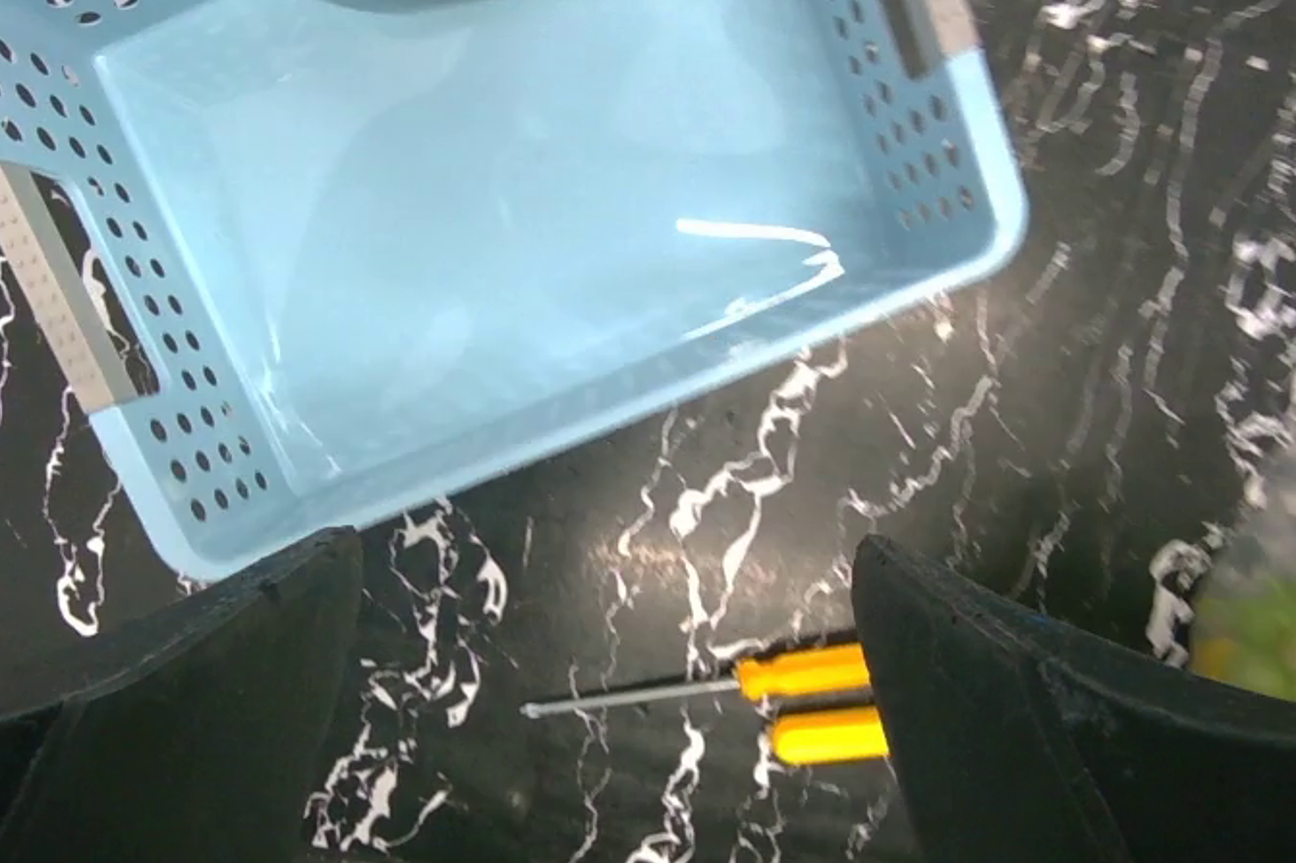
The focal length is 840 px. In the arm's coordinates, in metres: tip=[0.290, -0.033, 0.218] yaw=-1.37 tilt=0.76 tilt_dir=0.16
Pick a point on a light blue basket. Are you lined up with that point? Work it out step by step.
Light blue basket: pixel (479, 211)
Going straight down, the gripper lands at: (592, 436)
Gap right in the picture ~ -0.044 m
Gap up in the picture ~ 0.090 m
Picture right, in the arm's axes = (cos(yaw), sin(yaw)) = (cos(-1.37), sin(-1.37)) = (0.199, -0.980)
Picture up, in the arm's axes = (-sin(yaw), cos(yaw)) = (0.980, 0.199)
Move = gap right * picture right + gap up * picture up = -0.044 * (0.199, -0.980) + 0.090 * (0.980, 0.199) = (0.079, 0.061) m
Target = tip + move = (0.290, -0.033) + (0.079, 0.061) = (0.369, 0.028) m
Length of the move = sqrt(0.079**2 + 0.061**2) = 0.100 m
Lined up (within 0.02 m)? 0.100 >= 0.02, so no
